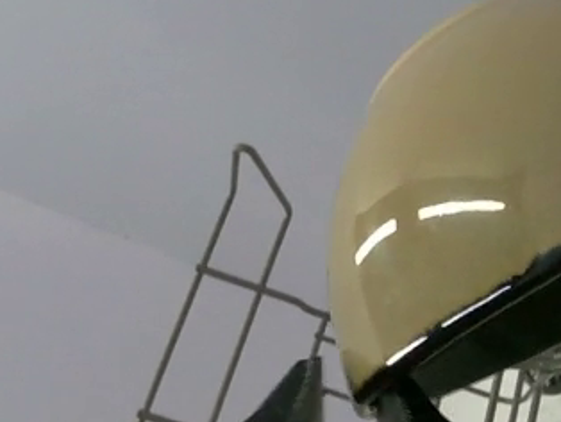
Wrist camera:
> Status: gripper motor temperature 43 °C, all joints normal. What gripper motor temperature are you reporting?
43 °C
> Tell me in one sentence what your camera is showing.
A glossy, rounded cream-coloured object with a black edge is close to the camera, next to a wire rack and a plain pale background.
> How far away from the viewer does the point at (x=474, y=106) sit? [centimetres] Number only.
10.6
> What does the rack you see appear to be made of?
It looks like it is made of metal wire.
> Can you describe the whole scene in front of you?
A shiny beige, dome-like object with a dark edge fills much of the right side, with bright light reflecting off its surface. A wire rack stands to its left against a plain greyish background. Dark tips, likely from your gripper, poke in at the bottom.
> How much distance separates the camera from the beige bowl at pixel (x=554, y=160)? [centimetres] Number only.
9.6
> I'm wondering how far the point at (x=474, y=106) is from the beige bowl at pixel (x=554, y=160). [centimetres] Number only.
1.6
